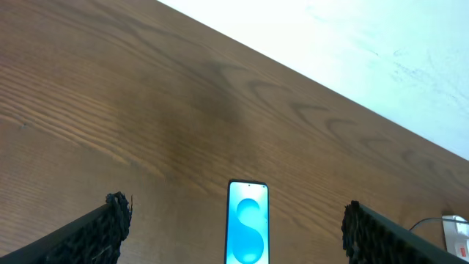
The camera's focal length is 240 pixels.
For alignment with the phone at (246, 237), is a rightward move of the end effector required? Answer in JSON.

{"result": true}

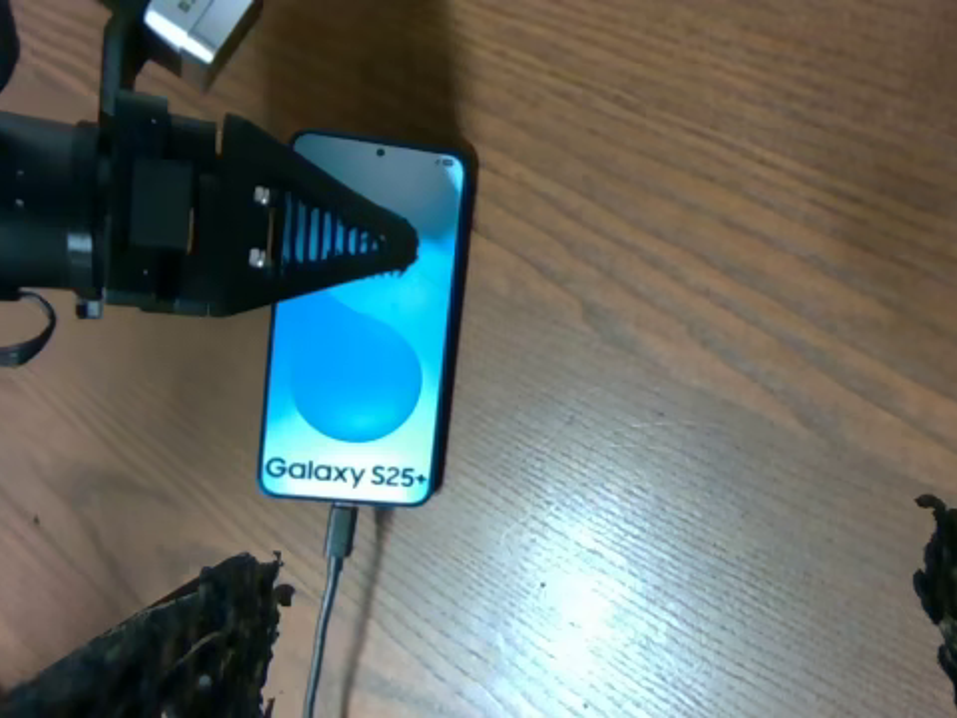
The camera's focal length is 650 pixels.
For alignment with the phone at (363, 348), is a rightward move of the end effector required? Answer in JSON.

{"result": false}

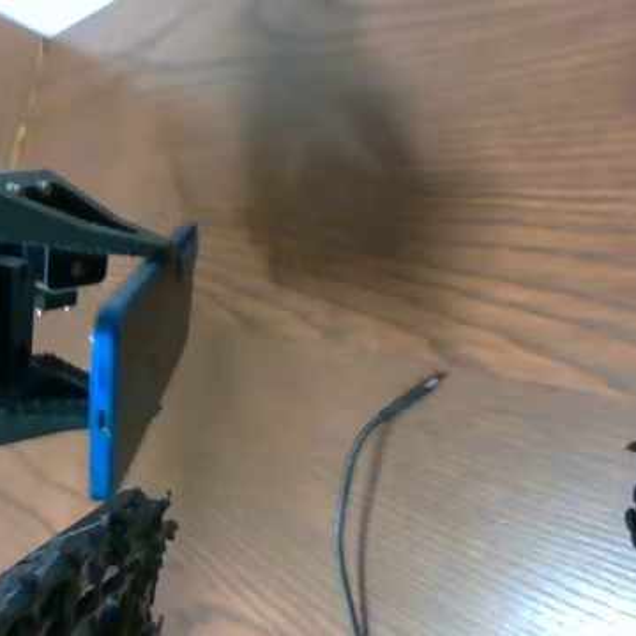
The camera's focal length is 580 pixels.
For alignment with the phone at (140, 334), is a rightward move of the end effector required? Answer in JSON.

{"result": false}

